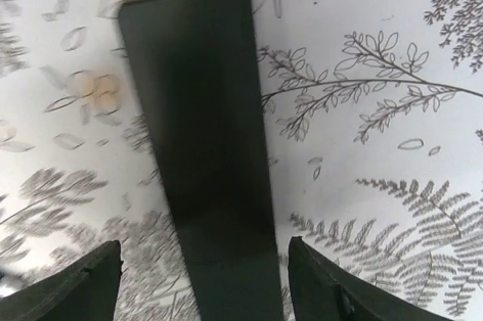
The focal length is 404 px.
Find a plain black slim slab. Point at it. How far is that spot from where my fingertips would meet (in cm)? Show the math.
Where the fingertips would meet: at (204, 250), depth ≈ 14.9 cm
Plain black slim slab: at (208, 174), depth ≈ 14.0 cm
Ahead = object depth - fingertip depth = 14.0 - 14.9 = -0.9 cm
Right of the fingertips ≈ 0.1 cm
Down from the fingertips ≈ -2.8 cm
Straight-line distance = √(ahead² + right² + down²) = √((-0.9)² + 0.1² + (-2.8)²) = 2.9 cm
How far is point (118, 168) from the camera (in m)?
0.150
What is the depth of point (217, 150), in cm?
13.4
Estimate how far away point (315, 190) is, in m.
0.154
